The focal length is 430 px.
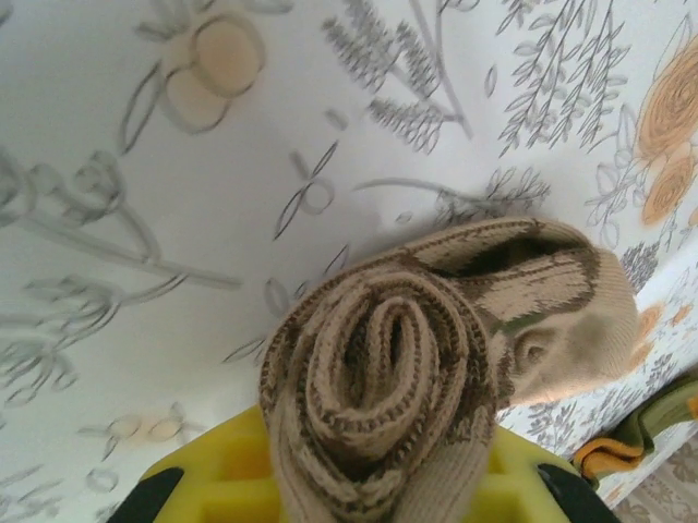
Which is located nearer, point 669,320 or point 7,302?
point 7,302

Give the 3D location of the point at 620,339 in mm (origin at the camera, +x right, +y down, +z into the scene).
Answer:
(74, 21, 117)

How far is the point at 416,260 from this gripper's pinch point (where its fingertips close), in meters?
0.037

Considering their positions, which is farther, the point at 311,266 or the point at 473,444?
the point at 311,266

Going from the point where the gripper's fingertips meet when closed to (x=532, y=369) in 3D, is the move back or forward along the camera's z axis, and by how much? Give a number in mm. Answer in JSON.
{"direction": "forward", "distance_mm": 21}

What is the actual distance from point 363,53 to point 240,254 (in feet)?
0.139

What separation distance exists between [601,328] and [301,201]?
3.49 inches

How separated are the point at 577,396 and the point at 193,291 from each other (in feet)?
0.781

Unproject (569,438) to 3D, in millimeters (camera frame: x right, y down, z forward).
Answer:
(148, 120, 287)

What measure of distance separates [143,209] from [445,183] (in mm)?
64

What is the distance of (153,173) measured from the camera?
6.6 cm

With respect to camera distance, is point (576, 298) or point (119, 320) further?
point (576, 298)

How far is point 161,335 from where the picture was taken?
8.2 centimetres

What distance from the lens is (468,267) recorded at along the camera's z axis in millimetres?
103

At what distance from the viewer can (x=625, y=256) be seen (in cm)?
17.1

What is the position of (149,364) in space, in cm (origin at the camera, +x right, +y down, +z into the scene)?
(-4.1, 2.0, 8.4)

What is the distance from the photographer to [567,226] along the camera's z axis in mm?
107

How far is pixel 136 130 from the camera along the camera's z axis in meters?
0.061

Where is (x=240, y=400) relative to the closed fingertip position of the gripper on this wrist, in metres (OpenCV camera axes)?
(-0.029, -0.001, 0.010)

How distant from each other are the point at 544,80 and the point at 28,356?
117mm

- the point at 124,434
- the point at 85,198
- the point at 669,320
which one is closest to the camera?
the point at 85,198

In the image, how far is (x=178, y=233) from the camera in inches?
2.87

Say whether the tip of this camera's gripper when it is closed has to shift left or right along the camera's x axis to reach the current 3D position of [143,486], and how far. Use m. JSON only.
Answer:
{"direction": "left", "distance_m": 0.031}

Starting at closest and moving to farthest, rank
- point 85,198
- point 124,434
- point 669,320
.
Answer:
point 85,198, point 124,434, point 669,320

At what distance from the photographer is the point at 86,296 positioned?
0.232 ft

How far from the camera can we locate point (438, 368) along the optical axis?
0.072 metres

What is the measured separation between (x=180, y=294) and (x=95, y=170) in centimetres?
2.7
